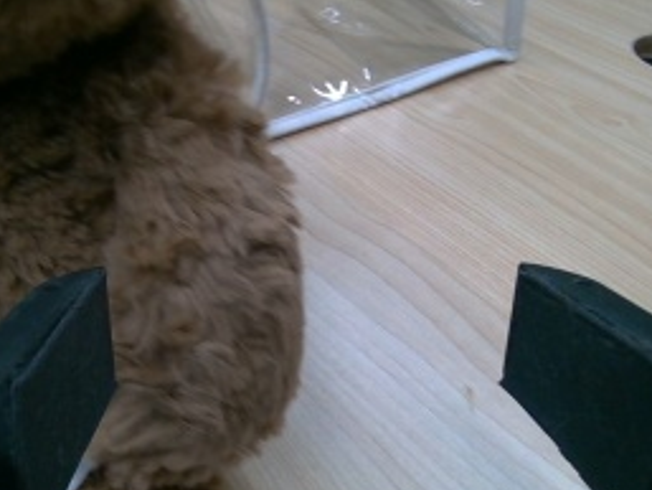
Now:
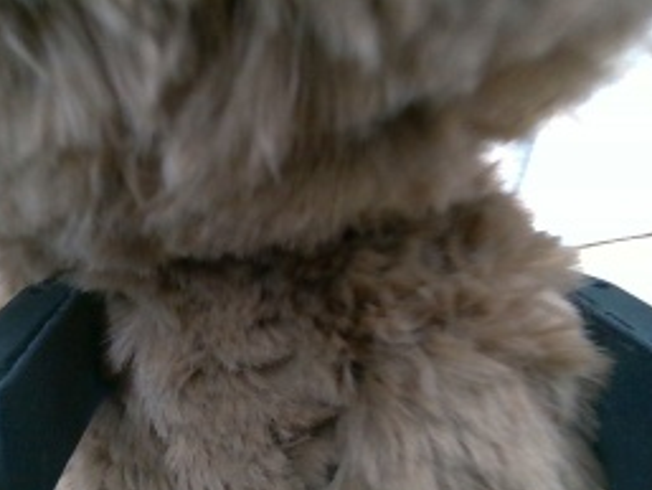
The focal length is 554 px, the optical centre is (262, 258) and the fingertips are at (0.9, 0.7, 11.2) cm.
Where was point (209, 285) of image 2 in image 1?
[6, 109]
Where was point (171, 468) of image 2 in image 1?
[11, 256]
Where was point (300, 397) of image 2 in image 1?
[85, 177]
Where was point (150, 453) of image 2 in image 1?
out of view
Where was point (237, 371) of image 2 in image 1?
[38, 169]
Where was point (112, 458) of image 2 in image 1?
out of view
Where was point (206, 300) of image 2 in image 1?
[7, 121]
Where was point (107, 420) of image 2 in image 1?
out of view
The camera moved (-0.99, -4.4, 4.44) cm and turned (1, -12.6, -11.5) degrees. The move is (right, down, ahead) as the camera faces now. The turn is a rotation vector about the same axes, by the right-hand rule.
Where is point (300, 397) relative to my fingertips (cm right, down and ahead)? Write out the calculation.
Match in image 1: (85, 177)
Lens distortion: small
Corrected for the turn = (85, 177) rotated by (-1, 12.6, 11.5) degrees = (229, 170)
Disparity in y = 170 - 397 = -227 px
Pixels from centre = 170 - 258 = -88 px
Depth = (focal length × move down - pixels from centre × move ahead) / disparity = (554 × (-4.4) - (-88) × 4.44) / (-227) = (-2437.6 - (-390.72)) / (-227) = -2046.88 / (-227) = 9.0 cm
Right of the camera = (x - centre x) × depth / focal length = (300 - 262) × 9.0 / 554 = 0.6 cm
Down from the camera = (y - centre y) × depth / focal length = (397 - 258) × 9.0 / 554 = 2.3 cm
Offset = (right, down, depth) - fingertips = (0.6, 2.3, 9.0) - (0.9, 0.7, 11.2) = (-0.3, 1.6, -2.2) cm
Would the fingertips close on that exact spot? maybe
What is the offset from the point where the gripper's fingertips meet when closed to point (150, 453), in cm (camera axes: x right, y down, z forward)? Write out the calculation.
Match in image 1: out of view, so can't triangulate
Estimated depth ≈ 8.6 cm
Right of the camera = (x - centre x) × depth / focal length = (150 - 262) × 8.6 / 554 = -1.7 cm
Down from the camera = (y - centre y) × depth / focal length = (453 - 258) × 8.6 / 554 = 3.0 cm
Offset = (right, down, depth) - fingertips = (-1.7, 3.0, 8.6) - (0.9, 0.7, 11.2) = (-2.6, 2.3, -2.6) cm
Would the fingertips close on that exact spot? maybe
